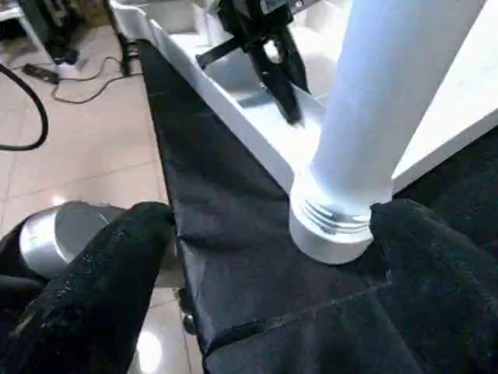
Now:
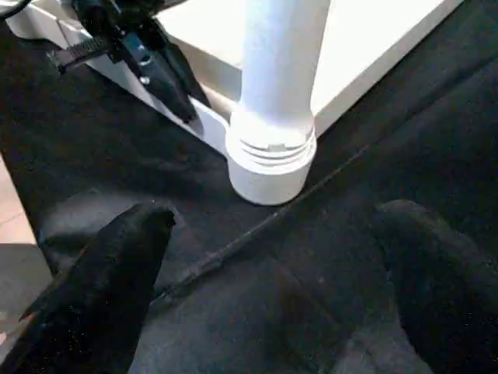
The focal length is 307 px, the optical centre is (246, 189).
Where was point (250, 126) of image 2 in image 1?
moved
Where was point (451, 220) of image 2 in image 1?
out of view
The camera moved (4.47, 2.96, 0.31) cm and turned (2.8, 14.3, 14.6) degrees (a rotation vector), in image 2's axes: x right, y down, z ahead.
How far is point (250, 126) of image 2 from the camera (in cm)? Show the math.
Match in image 1: it moved, so can't triangulate
Depth by eye ≈ 17.9 cm
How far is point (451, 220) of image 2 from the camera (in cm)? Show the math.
Match in image 1: out of view, so can't triangulate
Depth by eye ≈ 22.4 cm
